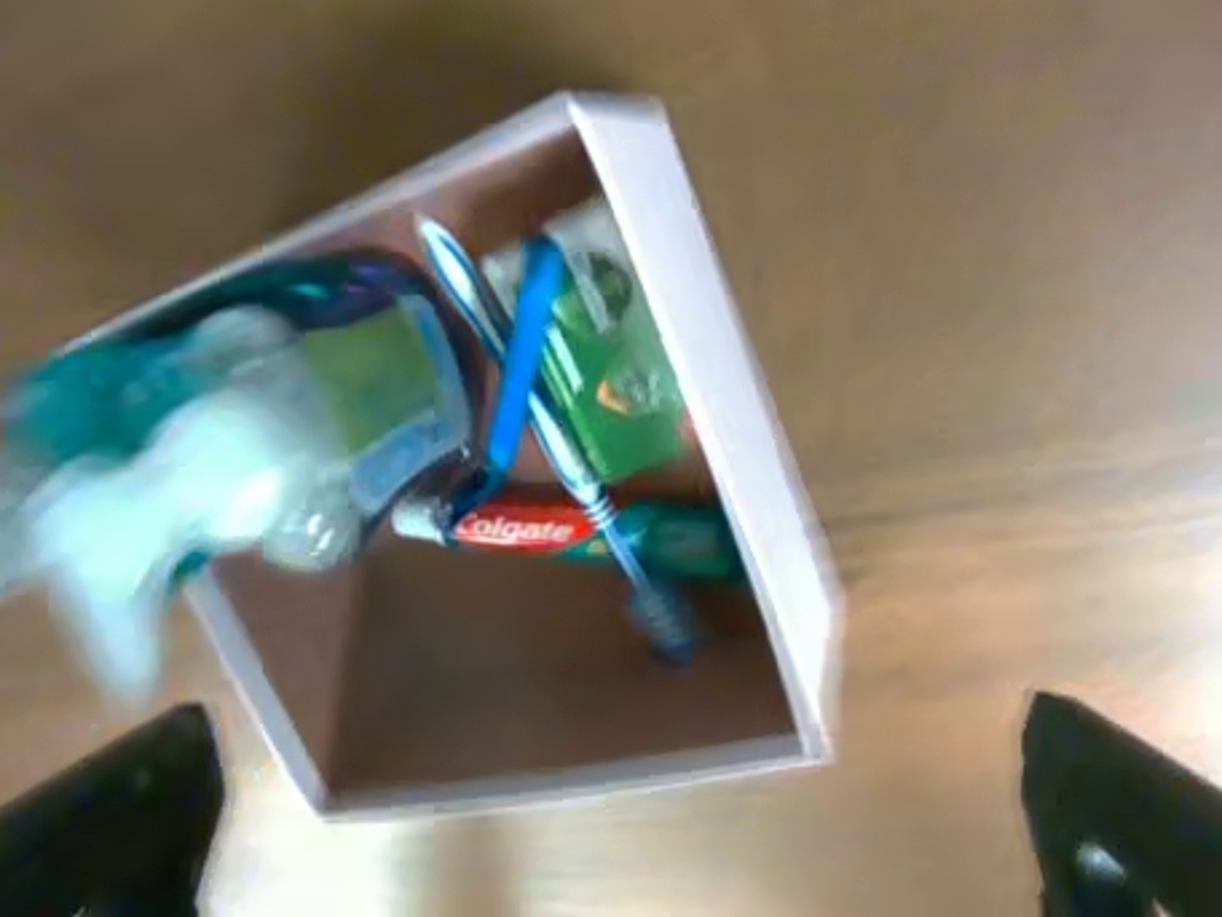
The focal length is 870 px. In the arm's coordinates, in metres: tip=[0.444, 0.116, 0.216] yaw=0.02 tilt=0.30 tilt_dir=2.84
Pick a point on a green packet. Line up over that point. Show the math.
Green packet: pixel (620, 379)
Spot straight below the gripper: (788, 327)
Gap right in the picture ≈ -0.051 m
Gap up in the picture ≈ -0.015 m
Picture right, in the arm's axes = (cos(yaw), sin(yaw)) = (cos(0.02), sin(0.02)) = (1.000, 0.020)
Picture up, in the arm's axes = (-sin(yaw), cos(yaw)) = (-0.020, 1.000)
Move = gap right · picture right + gap up · picture up = -0.051 · (1.000, 0.020) + (-0.015) · (-0.020, 1.000) = (-0.051, -0.016) m
New position = tip + move = (0.444, 0.116) + (-0.051, -0.016) = (0.393, 0.100) m
Distance to move = √((-0.051)² + (-0.016)²) = 0.053 m
Lined up before the move (within 0.02 m)? 0.053 ≥ 0.02, so no
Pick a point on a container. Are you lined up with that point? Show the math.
Container: pixel (719, 379)
Spot straight below the gripper: (788, 327)
Gap right in the picture ≈ -0.013 m
Gap up in the picture ≈ -0.002 m
Picture right, in the arm's axes = (cos(yaw), sin(yaw)) = (cos(0.02), sin(0.02)) = (1.000, 0.020)
Picture up, in the arm's axes = (-sin(yaw), cos(yaw)) = (-0.020, 1.000)
Move = gap right · picture right + gap up · picture up = -0.013 · (1.000, 0.020) + (-0.002) · (-0.020, 1.000) = (-0.013, -0.002) m
New position = tip + move = (0.444, 0.116) + (-0.013, -0.002) = (0.431, 0.114) m
Distance to move = √((-0.013)² + (-0.002)²) = 0.013 m
Lined up (within 0.02 m)? 0.013 < 0.02, so yes
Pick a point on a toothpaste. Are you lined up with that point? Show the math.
Toothpaste: pixel (526, 521)
Spot straight below the gripper: (788, 327)
Gap right in the picture ≈ -0.091 m
Gap up in the picture ≈ -0.076 m
Picture right, in the arm's axes = (cos(yaw), sin(yaw)) = (cos(0.02), sin(0.02)) = (1.000, 0.020)
Picture up, in the arm's axes = (-sin(yaw), cos(yaw)) = (-0.020, 1.000)
Move = gap right · picture right + gap up · picture up = -0.091 · (1.000, 0.020) + (-0.076) · (-0.020, 1.000) = (-0.089, -0.078) m
New position = tip + move = (0.444, 0.116) + (-0.089, -0.078) = (0.355, 0.038) m
Distance to move = √((-0.089)² + (-0.078)²) = 0.118 m
Lined up (within 0.02 m)? 0.118 ≥ 0.02, so no
